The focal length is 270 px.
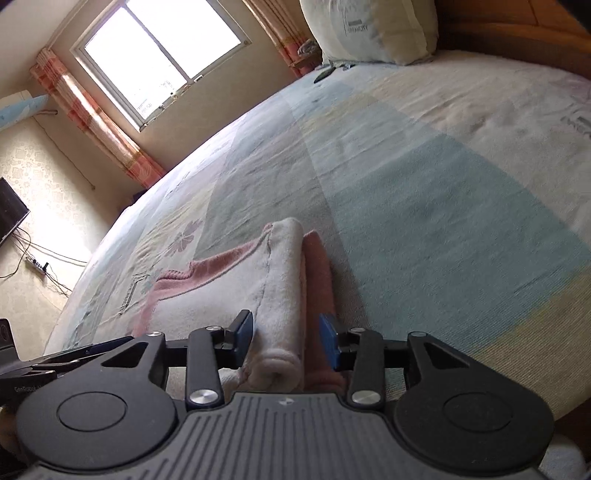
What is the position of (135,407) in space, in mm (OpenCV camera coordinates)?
(-35, 35, 50)

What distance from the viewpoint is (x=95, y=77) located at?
73.75 inches

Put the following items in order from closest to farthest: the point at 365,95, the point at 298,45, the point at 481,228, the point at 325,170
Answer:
the point at 481,228
the point at 325,170
the point at 365,95
the point at 298,45

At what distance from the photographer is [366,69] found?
2.168 feet

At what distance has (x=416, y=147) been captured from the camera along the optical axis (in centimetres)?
28.4

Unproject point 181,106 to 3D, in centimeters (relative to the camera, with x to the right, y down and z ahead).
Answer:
(-99.6, -140.0, 221.7)

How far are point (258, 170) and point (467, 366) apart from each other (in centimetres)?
52.0

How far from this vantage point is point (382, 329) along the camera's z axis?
0.583ft

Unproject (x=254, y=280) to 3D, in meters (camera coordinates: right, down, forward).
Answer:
(-0.025, 0.020, 0.211)

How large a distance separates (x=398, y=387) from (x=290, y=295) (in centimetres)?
8.5

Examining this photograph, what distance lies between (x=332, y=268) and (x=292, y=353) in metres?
0.128

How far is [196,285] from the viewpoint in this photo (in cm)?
28.6

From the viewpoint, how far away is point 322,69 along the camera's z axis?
1.228 meters

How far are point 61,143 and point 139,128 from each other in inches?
35.93

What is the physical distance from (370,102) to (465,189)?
0.353 m

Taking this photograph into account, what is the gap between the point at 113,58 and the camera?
6.058 ft

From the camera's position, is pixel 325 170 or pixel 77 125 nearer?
pixel 325 170

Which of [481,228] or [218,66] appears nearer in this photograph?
[481,228]

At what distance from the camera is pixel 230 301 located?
210 millimetres

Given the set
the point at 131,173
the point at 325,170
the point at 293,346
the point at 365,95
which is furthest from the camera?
the point at 131,173

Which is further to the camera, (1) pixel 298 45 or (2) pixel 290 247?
(1) pixel 298 45

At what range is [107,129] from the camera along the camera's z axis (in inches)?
82.49

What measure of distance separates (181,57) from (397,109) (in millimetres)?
2563
